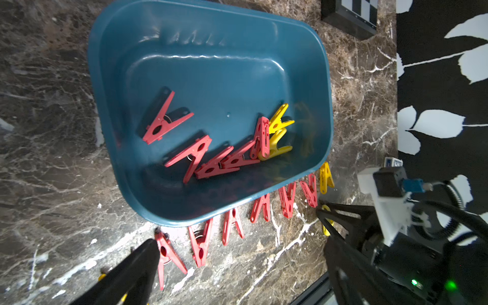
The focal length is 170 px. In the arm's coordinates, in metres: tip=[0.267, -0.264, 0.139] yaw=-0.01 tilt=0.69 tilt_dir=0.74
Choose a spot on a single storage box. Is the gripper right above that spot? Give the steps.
Single storage box: at (211, 65)
Where the gripper would land: (204, 211)
Error right in the picture: about 0.031 m
Error up in the picture: about 0.141 m
Picture right, in the arm's axes = (cos(yaw), sin(yaw)) = (cos(-0.01), sin(-0.01)) = (1.000, -0.010)
Picture up, in the arm's axes = (-sin(yaw), cos(yaw)) = (0.010, 1.000)
Move = error right * picture right + error up * picture up = 0.031 * (1.000, -0.010) + 0.141 * (0.010, 1.000) = (0.032, 0.141) m
Goal = tip + move = (0.267, -0.264) + (0.032, 0.141) = (0.299, -0.123) m
Distance to move = sqrt(0.032^2 + 0.141^2) = 0.145 m
Lined up (within 0.02 m)? 0.145 >= 0.02, so no
